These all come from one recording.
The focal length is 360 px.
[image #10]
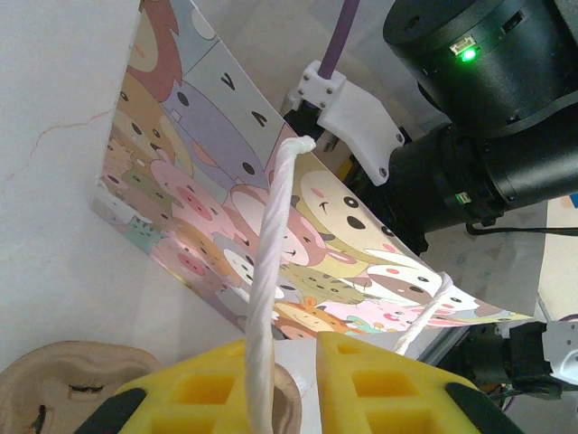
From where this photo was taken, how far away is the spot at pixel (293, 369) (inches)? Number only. 15.1
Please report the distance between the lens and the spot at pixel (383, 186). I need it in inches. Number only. 8.4
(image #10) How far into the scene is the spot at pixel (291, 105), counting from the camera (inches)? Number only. 8.2
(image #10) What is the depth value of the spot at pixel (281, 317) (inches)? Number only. 11.1
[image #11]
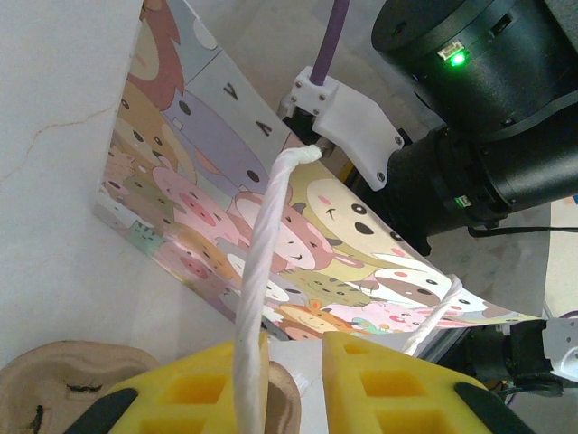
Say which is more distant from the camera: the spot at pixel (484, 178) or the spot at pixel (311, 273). spot at pixel (311, 273)
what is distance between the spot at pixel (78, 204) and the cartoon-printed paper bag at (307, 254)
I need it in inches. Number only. 9.2
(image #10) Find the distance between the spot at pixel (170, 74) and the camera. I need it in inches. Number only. 5.2
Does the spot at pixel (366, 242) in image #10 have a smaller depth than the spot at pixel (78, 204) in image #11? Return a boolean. true
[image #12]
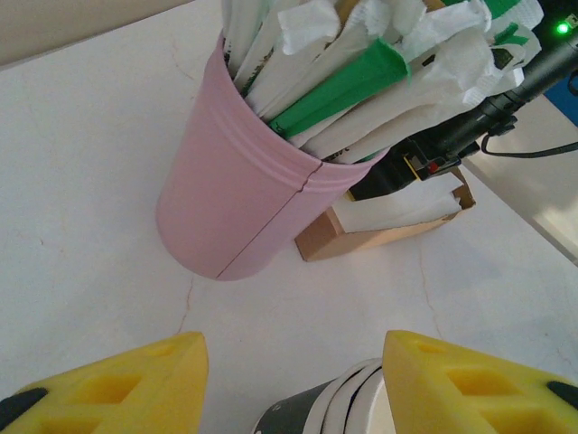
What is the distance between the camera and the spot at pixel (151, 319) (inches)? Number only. 9.3
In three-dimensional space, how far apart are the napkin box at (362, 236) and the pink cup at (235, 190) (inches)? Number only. 6.2
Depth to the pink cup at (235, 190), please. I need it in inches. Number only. 7.1
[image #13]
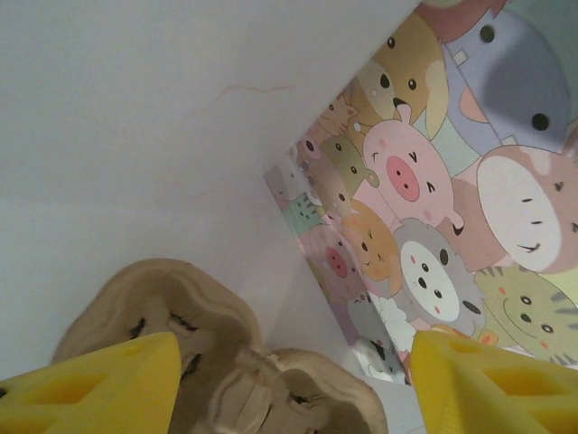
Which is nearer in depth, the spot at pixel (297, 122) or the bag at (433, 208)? bag at (433, 208)
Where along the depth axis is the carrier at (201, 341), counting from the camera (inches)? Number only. 9.8
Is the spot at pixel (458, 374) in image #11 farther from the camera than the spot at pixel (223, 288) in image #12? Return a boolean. false
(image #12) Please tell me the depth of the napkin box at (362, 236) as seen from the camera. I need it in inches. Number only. 12.1
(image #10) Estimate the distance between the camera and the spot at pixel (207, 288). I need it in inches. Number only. 12.7
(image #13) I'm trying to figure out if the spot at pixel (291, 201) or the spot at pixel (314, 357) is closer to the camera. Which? spot at pixel (314, 357)
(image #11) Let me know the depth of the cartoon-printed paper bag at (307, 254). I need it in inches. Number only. 7.5
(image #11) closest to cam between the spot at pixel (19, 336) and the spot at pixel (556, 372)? spot at pixel (19, 336)
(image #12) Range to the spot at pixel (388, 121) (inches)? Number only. 4.7
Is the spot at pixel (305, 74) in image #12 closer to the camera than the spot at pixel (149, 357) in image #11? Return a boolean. true
